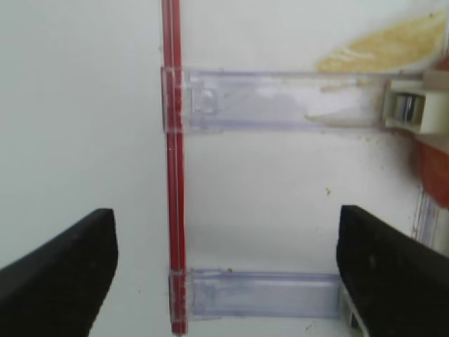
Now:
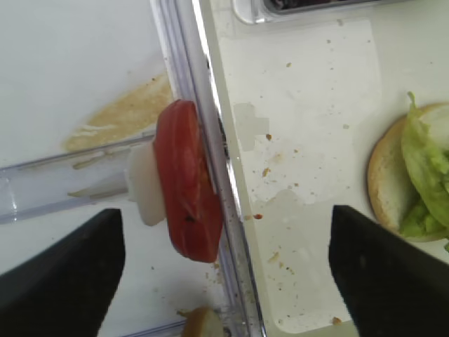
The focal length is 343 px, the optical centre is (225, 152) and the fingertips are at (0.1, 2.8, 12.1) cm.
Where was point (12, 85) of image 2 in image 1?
out of view
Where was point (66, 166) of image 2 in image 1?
[314, 86]
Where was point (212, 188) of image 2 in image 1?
out of view
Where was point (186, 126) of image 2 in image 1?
out of view
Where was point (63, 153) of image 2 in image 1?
[315, 72]
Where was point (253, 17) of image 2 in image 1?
out of view
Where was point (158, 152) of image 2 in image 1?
out of view
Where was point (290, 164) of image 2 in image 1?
out of view
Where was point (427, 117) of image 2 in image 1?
out of view
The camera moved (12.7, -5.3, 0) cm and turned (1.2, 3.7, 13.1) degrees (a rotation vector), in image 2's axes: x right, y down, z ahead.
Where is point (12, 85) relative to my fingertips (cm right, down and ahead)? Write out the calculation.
Match in image 1: out of view, so can't triangulate
Depth by eye ≈ 19.9 cm
Right of the camera ≈ -12.2 cm
Down from the camera ≈ -3.8 cm
From the fingertips = (right, down, depth) - fingertips = (-12.2, -3.8, 19.9) - (0.1, 2.8, 12.1) = (-12.3, -6.6, 7.8) cm
Between the fingers? no
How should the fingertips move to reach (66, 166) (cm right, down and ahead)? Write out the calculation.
Match in image 1: (314, 86)
Lens distortion: small
Without the rotation = (314, 86) rotated by (-1.2, -3.7, -13.1) degrees = (275, 79)
Parallax in x = 275 - 66 = 209 px
Pixels from centre = 275 - 225 = 50 px
Depth = (focal length · move right - pixels from centre · move ahead) / parallax = (343 · 12.7 - 50 · 0) / 209 = (4356.1 - 0) / 209 = 4356.1 / 209 = 20.8 cm
Right of the camera = (x - centre x) · depth / focal length = (66 - 225) · 20.8 / 343 = -9.6 cm
Down from the camera = (y - centre y) · depth / focal length = (166 - 152) · 20.8 / 343 = 0.8 cm
From the fingertips = (right, down, depth) - fingertips = (-9.6, 0.8, 20.8) - (0.1, 2.8, 12.1) = (-9.7, -2.0, 8.7) cm
Between the fingers? no
